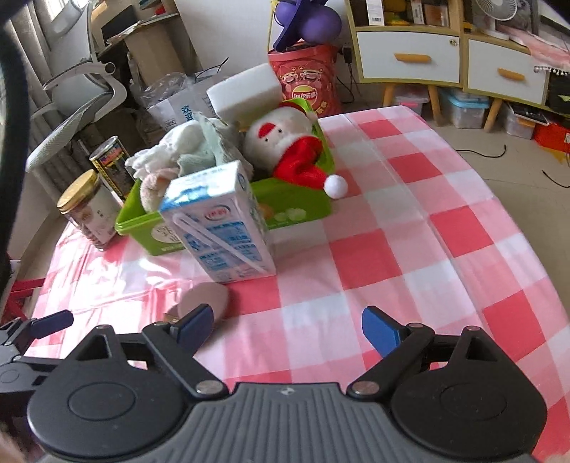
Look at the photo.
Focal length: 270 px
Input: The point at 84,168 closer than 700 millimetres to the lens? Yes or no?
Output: no
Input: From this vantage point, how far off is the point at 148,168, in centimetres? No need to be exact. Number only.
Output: 25
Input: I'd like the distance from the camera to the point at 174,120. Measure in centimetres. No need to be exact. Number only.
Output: 98
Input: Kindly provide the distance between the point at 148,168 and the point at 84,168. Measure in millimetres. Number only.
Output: 1571
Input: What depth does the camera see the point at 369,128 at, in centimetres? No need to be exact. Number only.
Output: 38
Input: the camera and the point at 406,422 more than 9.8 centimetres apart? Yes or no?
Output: no
